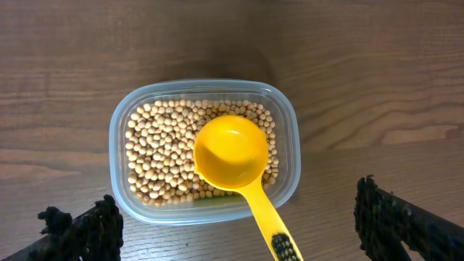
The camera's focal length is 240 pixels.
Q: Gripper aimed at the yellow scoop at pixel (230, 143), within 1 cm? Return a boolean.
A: False
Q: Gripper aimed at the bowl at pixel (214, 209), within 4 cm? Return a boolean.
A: False
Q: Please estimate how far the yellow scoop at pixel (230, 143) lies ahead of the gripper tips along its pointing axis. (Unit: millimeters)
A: Looks like 116 mm.
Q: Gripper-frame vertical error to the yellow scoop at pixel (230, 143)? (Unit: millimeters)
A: Go 29 mm down.
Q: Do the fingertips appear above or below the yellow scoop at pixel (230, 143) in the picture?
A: The fingertips appear below the yellow scoop at pixel (230, 143) in the picture.
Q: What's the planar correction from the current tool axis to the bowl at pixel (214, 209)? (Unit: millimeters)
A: You'd move 13 mm left and 76 mm down.
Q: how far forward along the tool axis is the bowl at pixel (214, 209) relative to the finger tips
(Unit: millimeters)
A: Estimated 83 mm.
